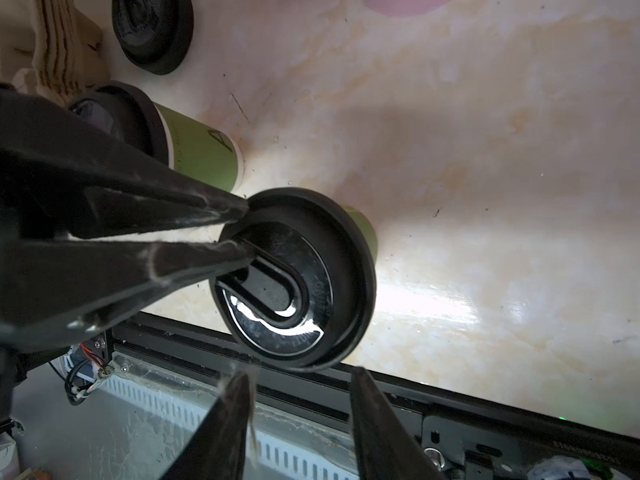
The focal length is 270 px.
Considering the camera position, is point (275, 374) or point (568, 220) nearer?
point (568, 220)

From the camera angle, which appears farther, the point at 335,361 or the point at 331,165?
the point at 331,165

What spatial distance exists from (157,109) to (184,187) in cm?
11.0

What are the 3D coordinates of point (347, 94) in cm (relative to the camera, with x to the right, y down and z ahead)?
(2.1, -11.1, 21.6)

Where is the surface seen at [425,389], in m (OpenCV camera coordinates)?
(0.085, 0.114, 0.234)

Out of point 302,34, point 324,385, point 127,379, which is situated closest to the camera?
point 302,34

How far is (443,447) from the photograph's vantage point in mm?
220

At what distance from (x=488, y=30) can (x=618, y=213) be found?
5.26 inches

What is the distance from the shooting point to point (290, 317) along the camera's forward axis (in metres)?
0.122

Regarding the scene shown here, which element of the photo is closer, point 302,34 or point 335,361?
point 335,361

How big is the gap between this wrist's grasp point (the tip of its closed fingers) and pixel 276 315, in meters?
0.033

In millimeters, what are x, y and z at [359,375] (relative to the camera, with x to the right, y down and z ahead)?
(12, 41, 90)

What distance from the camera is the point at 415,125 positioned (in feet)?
0.670

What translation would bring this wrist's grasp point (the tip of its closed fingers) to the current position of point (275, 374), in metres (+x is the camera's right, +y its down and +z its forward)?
(-0.039, 0.083, 0.186)

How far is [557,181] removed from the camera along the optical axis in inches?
7.20

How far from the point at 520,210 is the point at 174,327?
365 millimetres

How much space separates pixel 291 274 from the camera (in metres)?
0.119

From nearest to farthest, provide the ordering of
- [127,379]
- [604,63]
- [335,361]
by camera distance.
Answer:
[335,361]
[604,63]
[127,379]

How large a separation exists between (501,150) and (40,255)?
0.783 ft

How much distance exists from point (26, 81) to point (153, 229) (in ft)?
0.939

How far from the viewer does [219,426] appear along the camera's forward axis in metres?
0.069

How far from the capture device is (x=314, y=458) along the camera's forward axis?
278 mm

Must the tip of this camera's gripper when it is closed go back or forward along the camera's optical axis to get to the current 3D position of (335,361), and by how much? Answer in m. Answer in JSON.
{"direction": "forward", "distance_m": 0.031}

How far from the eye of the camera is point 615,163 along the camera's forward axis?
0.173 metres

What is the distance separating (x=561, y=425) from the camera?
0.670ft

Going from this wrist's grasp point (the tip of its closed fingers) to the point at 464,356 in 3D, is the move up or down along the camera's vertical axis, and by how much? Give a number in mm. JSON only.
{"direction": "down", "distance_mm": 37}

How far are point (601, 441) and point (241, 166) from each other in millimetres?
327
